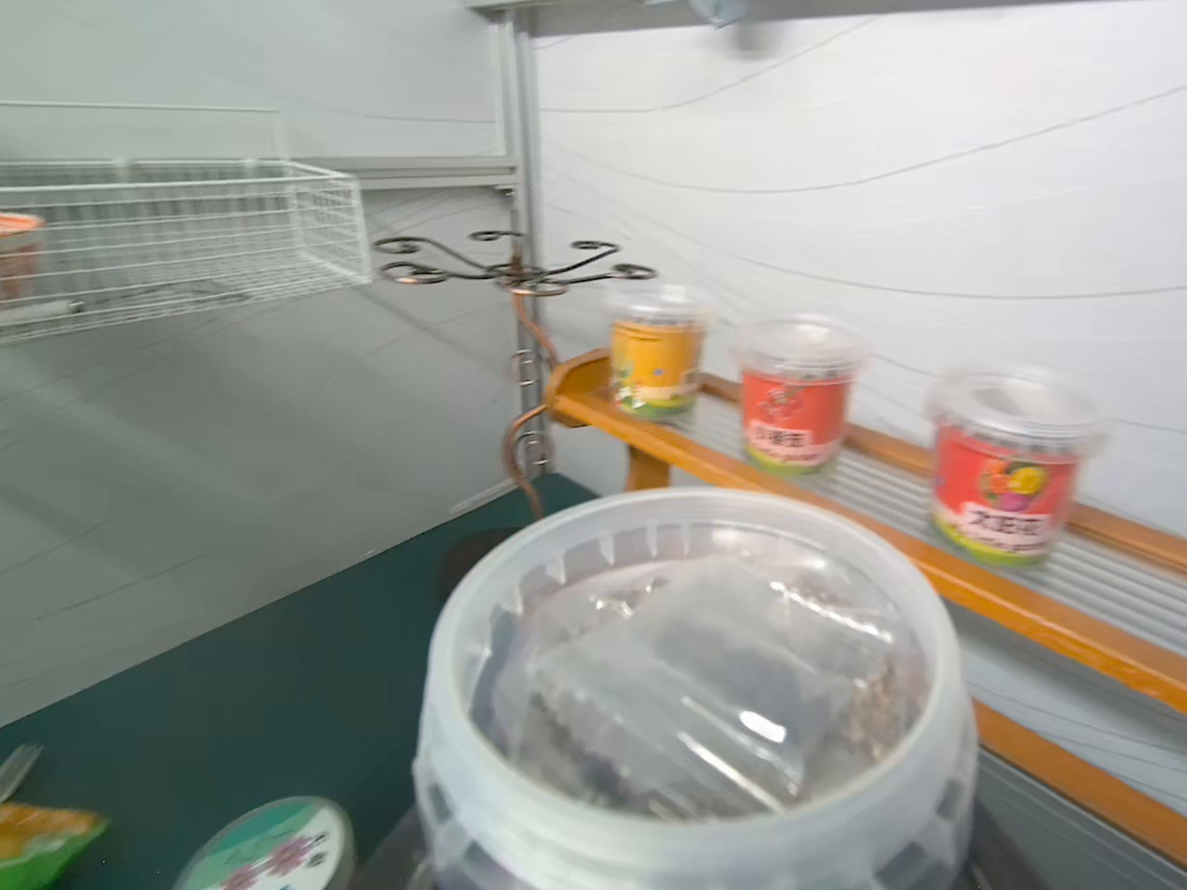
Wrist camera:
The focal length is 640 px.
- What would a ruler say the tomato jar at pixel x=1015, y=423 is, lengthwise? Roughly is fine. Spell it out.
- eight centimetres
